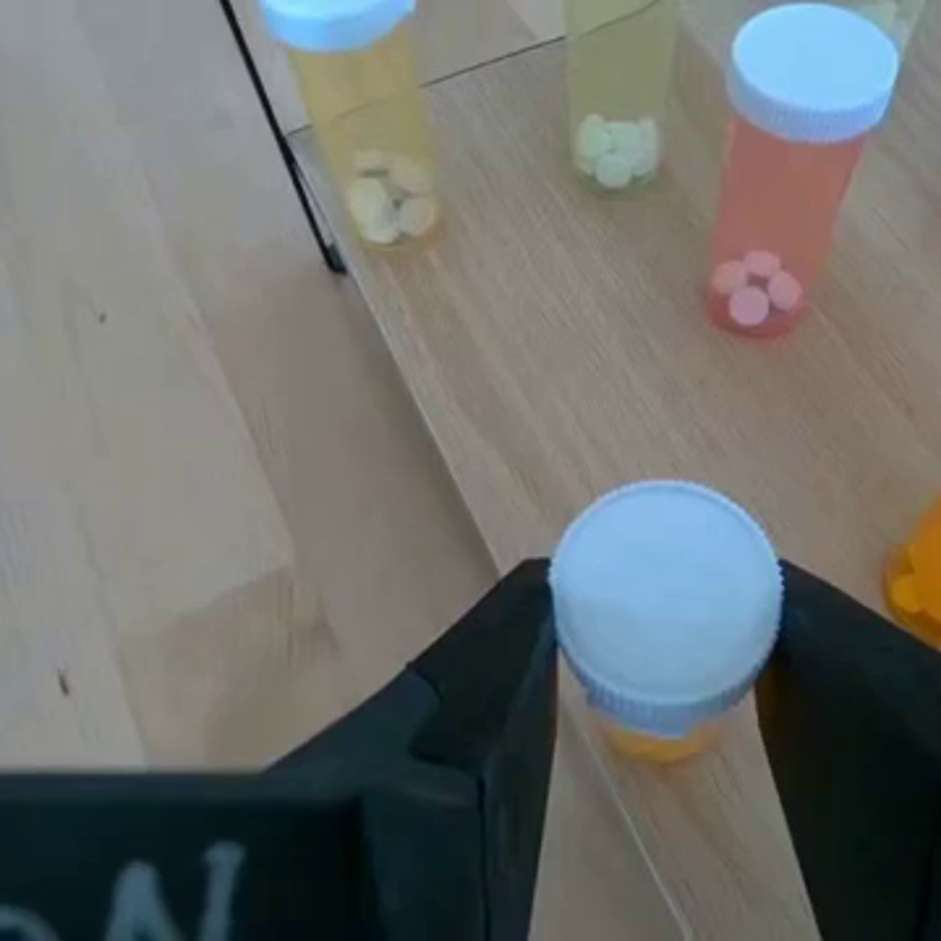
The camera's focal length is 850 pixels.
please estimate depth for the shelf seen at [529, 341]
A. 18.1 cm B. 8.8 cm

A.

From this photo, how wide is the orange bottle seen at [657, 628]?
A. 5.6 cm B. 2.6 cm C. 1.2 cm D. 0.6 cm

B.

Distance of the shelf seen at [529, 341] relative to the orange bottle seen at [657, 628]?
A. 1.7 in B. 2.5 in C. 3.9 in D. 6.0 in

C.

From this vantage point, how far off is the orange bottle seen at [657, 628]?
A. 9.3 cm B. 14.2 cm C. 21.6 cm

A.

